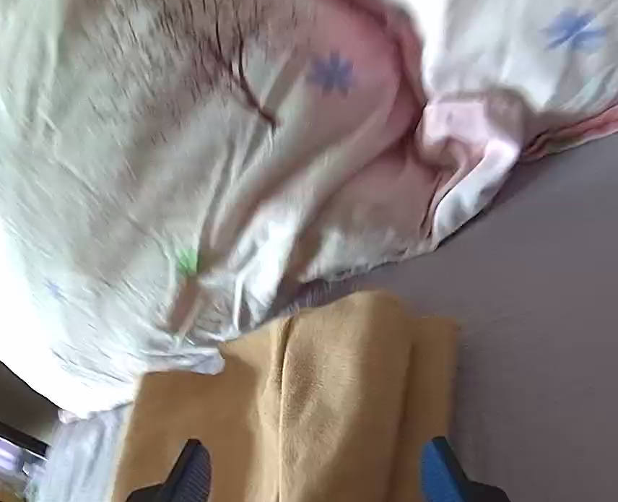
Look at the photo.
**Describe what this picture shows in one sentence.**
A folded tan cloth lies on a grey fabric surface beside a rumpled white and pink bedcover with a branch and flower print, with two gripper fingertips at the bottom edge.

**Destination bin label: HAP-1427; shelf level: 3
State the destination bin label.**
The destination bin label is HAP-1427.

**What distance separates the quilt seen at column 188, row 107 from the camera?**
0.218 metres

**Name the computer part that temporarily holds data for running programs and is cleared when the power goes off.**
RAM

